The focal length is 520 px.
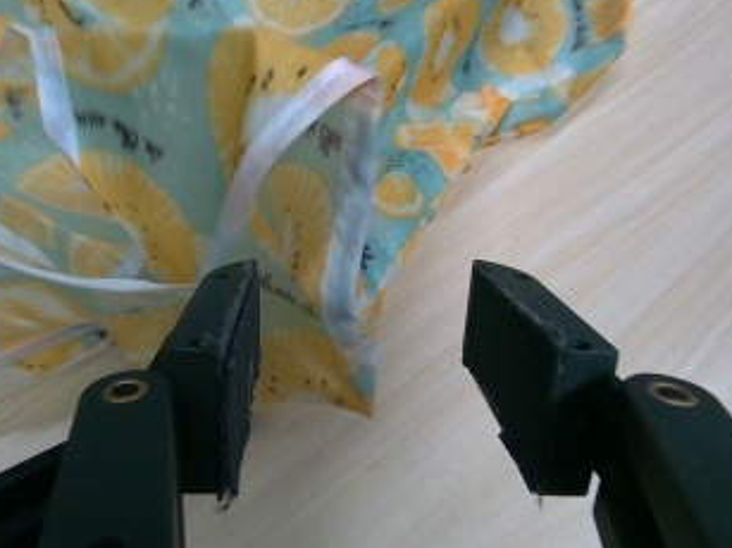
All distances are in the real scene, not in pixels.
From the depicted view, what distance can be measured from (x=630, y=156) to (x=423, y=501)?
190mm

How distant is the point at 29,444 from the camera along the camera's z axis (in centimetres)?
16.1

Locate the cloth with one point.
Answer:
(315,365)

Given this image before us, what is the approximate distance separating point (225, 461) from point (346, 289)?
0.221 feet

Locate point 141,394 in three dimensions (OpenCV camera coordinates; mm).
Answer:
(-29, 16, 65)

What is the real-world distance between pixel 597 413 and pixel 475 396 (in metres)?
0.12

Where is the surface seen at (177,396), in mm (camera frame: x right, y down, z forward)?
(-27, 17, 71)

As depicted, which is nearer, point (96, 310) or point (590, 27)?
point (96, 310)

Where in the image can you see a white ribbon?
(292, 115)

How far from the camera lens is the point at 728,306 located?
22.9cm

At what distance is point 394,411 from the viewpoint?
188mm

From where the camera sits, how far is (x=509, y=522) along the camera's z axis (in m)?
0.18

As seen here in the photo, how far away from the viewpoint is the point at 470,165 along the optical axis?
0.789 ft

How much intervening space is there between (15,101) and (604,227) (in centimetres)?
25.2

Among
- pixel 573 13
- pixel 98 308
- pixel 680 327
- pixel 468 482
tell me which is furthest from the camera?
pixel 573 13

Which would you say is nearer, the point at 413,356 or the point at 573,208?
the point at 413,356

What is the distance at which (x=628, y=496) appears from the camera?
0.07 meters

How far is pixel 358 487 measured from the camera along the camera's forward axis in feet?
0.57

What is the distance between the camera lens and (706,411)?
68 mm
